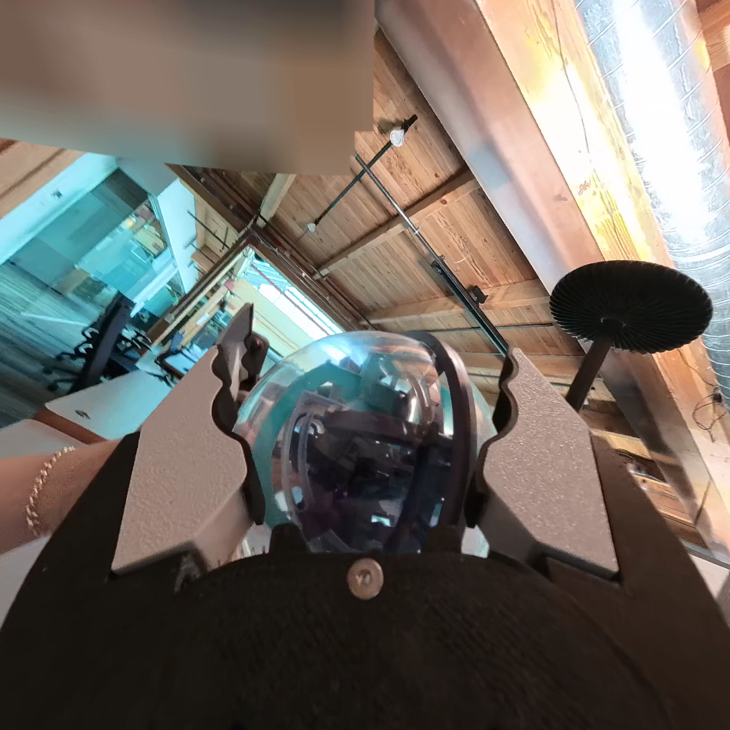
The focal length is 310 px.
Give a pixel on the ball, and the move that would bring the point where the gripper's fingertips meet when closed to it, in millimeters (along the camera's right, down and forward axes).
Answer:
(355, 446), offset (-4, 51, -16)

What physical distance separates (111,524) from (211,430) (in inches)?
1.07

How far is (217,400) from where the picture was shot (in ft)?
0.303

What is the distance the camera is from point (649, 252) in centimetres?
173.6

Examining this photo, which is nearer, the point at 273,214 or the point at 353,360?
the point at 353,360

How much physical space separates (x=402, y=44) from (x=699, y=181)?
58.04 inches

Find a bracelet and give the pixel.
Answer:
[40,482]

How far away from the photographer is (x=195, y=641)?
4.3cm

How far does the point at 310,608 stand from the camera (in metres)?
0.046

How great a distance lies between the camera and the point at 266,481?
0.138 meters

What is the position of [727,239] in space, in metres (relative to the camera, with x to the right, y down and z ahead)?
(1.559, -0.538, 1.316)

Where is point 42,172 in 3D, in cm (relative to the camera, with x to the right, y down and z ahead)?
(-71.4, -42.7, 67.7)

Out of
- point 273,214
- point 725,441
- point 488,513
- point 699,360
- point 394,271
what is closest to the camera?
point 488,513

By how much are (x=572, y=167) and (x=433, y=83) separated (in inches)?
33.61

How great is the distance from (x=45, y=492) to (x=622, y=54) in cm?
184.1

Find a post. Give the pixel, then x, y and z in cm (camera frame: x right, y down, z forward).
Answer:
(628, 308), at (80.4, -17.4, 93.5)

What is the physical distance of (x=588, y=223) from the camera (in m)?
1.800

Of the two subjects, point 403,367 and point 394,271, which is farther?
point 394,271

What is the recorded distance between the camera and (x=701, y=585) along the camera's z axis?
53 mm

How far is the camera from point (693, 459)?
286.1cm
